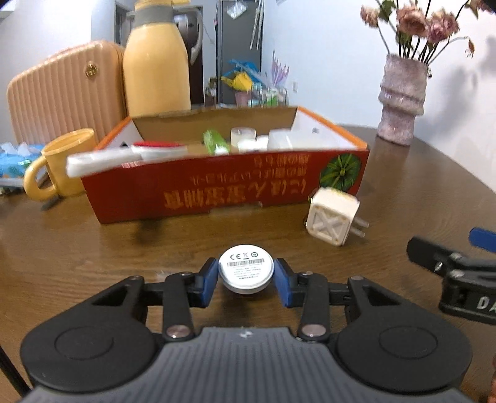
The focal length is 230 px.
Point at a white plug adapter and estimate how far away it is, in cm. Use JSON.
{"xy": [333, 217], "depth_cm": 20.0}
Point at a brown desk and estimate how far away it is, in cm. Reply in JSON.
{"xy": [92, 248], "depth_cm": 19.9}
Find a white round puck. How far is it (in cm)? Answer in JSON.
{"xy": [246, 271], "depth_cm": 14.6}
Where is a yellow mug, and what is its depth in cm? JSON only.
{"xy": [61, 164], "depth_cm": 24.6}
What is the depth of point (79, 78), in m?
0.31
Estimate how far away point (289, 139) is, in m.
0.25
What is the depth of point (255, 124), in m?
0.42
